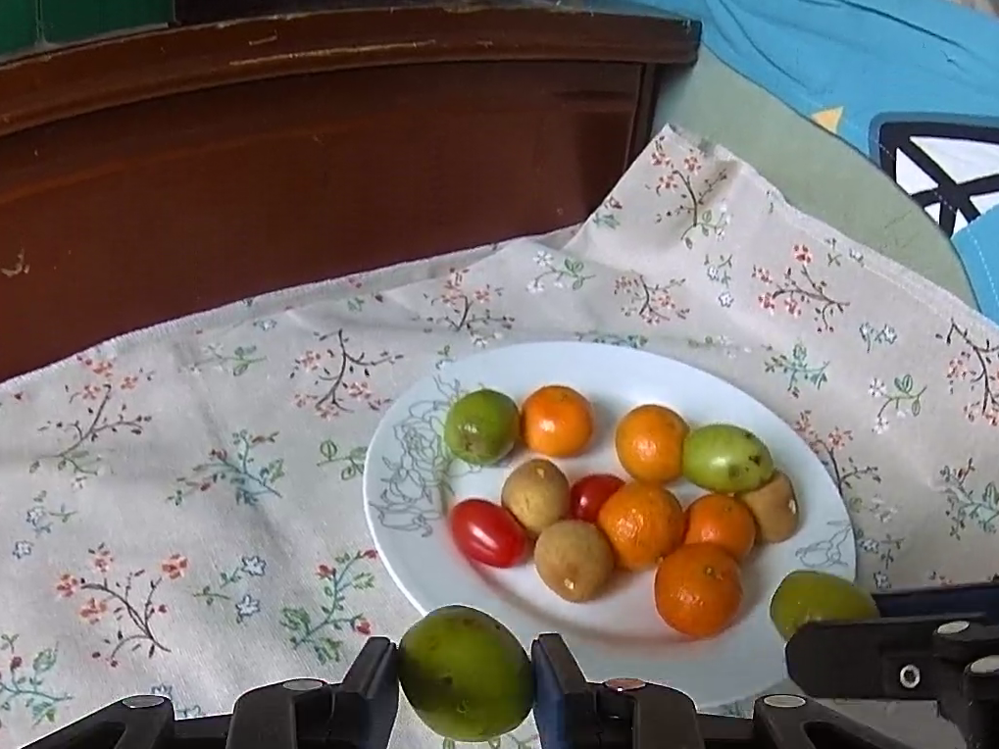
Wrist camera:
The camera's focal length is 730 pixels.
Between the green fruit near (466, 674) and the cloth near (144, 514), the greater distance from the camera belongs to the cloth.
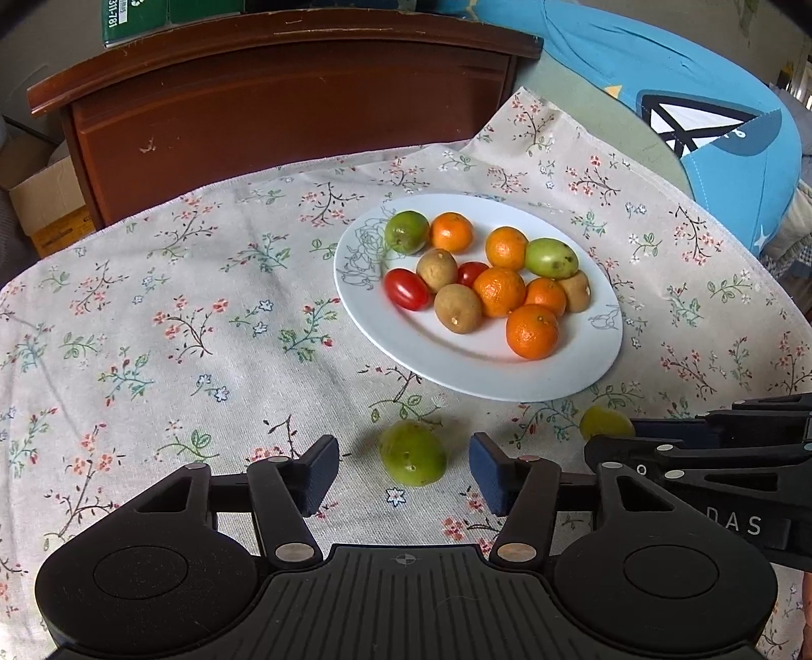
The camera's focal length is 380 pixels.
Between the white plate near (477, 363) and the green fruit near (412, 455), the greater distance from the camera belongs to the white plate.
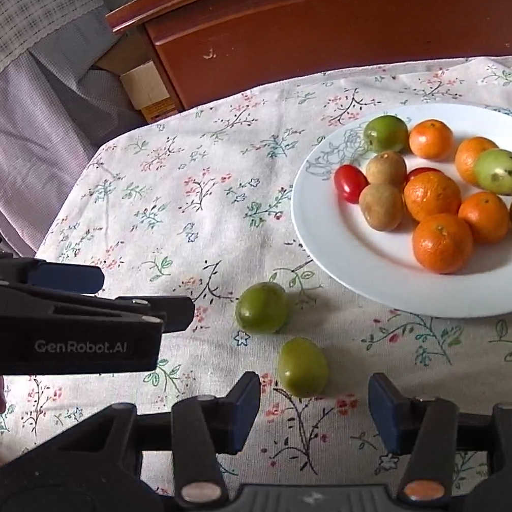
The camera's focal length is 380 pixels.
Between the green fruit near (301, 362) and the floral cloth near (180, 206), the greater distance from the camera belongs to the floral cloth.
